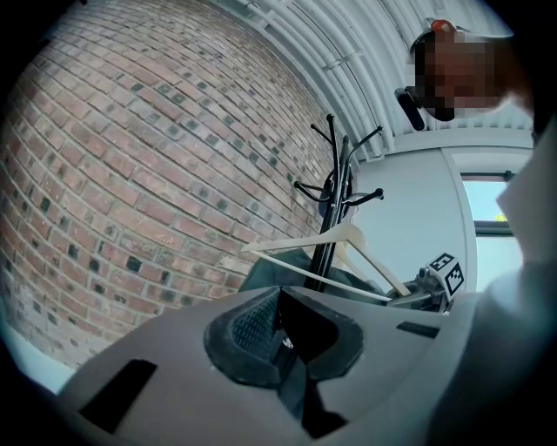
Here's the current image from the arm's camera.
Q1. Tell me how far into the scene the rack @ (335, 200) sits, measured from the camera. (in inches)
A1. 14.4

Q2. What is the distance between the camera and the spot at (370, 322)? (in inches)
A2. 1.7

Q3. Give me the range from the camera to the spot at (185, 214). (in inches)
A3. 13.8

